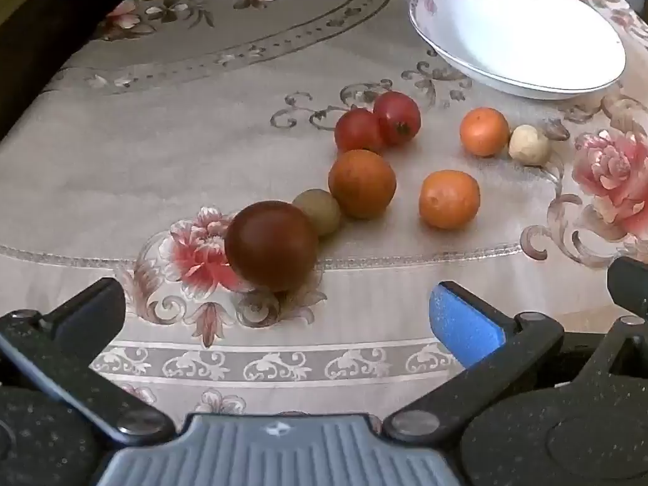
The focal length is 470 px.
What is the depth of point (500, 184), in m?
0.238
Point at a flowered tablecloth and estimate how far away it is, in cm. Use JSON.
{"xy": [161, 129], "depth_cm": 28.4}
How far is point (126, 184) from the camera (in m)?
0.252
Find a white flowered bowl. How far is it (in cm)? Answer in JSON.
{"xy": [580, 67], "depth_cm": 28.9}
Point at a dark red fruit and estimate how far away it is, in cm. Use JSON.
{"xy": [272, 245], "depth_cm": 18.8}
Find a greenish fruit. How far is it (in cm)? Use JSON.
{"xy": [318, 211], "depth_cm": 21.5}
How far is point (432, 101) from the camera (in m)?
0.291
